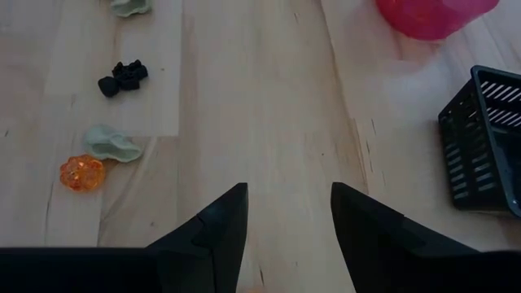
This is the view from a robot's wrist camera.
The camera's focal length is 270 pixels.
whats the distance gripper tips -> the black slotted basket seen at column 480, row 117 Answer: Roughly 16.6cm.
